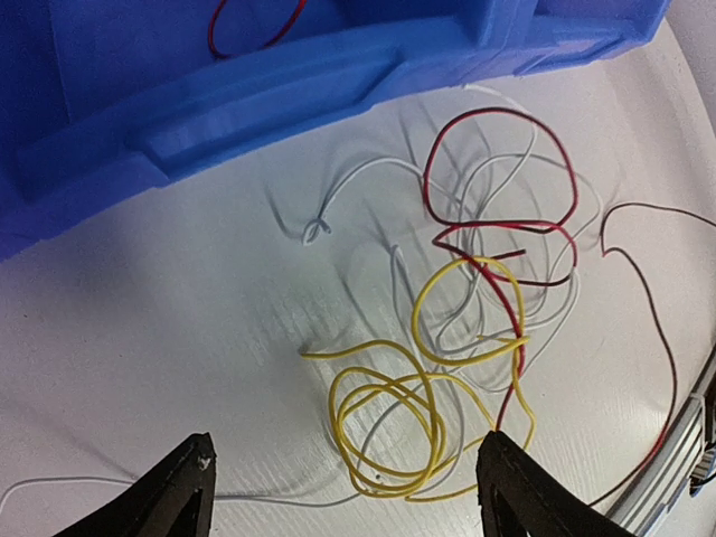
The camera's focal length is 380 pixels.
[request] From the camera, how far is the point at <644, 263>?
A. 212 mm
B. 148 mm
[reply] A
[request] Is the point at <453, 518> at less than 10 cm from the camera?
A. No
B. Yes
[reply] A
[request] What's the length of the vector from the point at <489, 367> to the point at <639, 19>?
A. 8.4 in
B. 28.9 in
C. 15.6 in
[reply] A
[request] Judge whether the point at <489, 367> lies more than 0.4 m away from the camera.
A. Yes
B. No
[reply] B
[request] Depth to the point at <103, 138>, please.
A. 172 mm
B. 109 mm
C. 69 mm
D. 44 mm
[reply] C
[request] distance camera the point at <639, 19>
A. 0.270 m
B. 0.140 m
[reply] B
